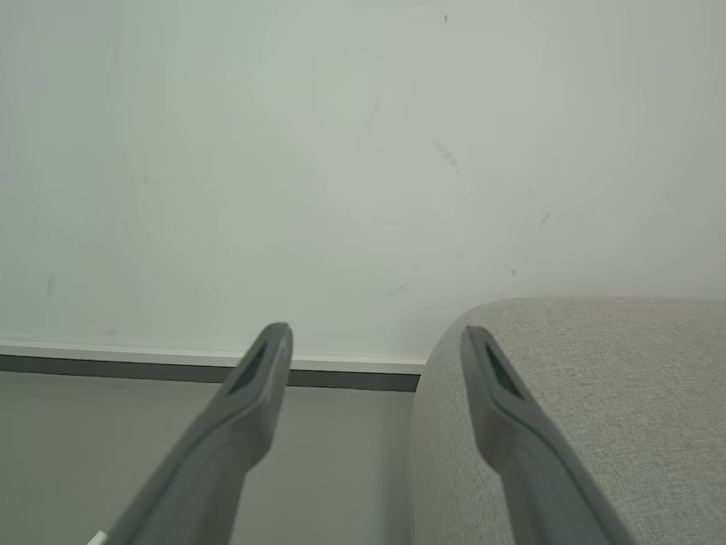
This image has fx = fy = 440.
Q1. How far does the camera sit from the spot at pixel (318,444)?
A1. 684 millimeters

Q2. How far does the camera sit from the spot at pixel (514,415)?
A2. 78 millimeters

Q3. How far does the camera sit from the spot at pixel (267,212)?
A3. 662 millimeters

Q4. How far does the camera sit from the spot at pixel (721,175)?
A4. 598 millimeters

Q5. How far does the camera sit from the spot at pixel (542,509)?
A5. 63 millimeters

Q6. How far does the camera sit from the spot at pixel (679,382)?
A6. 293 millimeters

